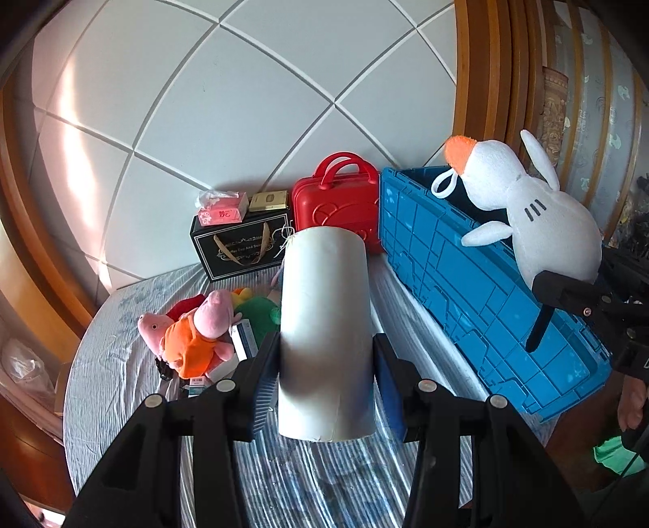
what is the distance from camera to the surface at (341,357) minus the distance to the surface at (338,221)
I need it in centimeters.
About -54.0 cm.
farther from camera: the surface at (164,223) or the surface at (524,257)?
The surface at (164,223).
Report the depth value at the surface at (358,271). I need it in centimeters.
About 12.0 cm.
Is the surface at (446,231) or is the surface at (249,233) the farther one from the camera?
The surface at (249,233).
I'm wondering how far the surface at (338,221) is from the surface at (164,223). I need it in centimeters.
About 54.6 cm.
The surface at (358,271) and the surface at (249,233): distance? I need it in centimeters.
About 57.6 cm.
